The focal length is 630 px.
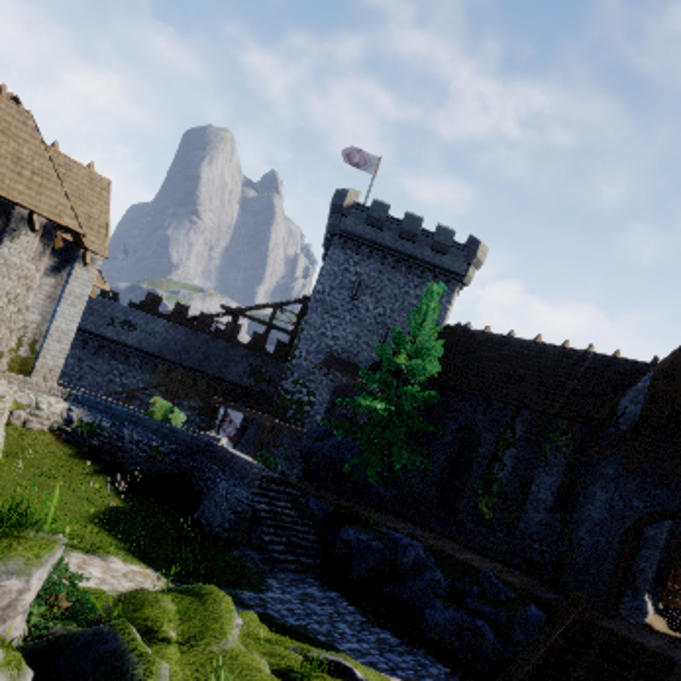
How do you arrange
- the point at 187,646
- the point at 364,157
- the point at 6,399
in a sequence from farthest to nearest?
the point at 364,157
the point at 6,399
the point at 187,646

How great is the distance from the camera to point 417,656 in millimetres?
14953

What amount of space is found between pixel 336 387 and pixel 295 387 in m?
3.12

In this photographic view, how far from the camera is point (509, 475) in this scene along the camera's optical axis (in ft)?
81.1

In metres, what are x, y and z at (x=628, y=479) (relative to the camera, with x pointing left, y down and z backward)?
(-9.14, 4.46, -19.20)

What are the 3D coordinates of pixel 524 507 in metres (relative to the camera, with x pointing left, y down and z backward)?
(-7.22, 6.58, -23.74)

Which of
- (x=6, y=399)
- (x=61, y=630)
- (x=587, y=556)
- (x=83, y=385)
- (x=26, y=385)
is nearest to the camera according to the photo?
(x=61, y=630)

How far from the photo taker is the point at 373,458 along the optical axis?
82.0 feet

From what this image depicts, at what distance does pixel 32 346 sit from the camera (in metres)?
24.4

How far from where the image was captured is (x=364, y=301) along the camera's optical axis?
1806 inches

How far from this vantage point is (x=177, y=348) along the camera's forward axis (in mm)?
45939

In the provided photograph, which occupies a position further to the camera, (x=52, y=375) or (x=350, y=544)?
(x=52, y=375)

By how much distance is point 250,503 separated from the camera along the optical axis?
2061cm

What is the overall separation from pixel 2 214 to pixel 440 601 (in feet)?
57.5

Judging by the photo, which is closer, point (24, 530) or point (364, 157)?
point (24, 530)

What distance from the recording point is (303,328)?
4542 cm

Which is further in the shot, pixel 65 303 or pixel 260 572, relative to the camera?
pixel 65 303

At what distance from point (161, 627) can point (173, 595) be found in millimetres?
1596

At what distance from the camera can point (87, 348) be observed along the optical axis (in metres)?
45.5

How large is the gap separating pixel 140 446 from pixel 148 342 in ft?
78.0

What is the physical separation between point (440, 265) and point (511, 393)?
71.3ft

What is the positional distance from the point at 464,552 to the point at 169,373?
1203 inches

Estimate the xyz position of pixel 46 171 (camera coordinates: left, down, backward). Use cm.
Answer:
(955, -537, -2143)
